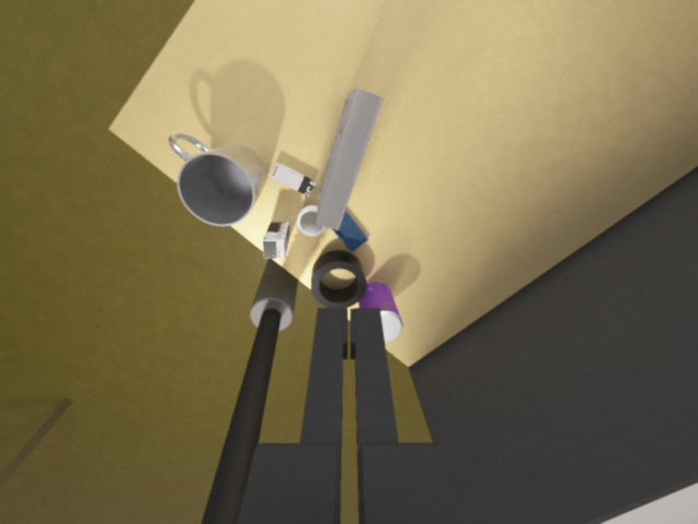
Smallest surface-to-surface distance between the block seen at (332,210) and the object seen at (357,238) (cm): 1.9
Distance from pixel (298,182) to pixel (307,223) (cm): 7.9
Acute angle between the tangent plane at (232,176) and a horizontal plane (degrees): 0
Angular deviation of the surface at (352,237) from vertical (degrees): 90
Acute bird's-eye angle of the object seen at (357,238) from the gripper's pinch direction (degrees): 53
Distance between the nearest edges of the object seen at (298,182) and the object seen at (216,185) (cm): 0.8
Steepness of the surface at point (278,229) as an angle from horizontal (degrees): 90
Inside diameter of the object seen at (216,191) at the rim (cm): 9.3
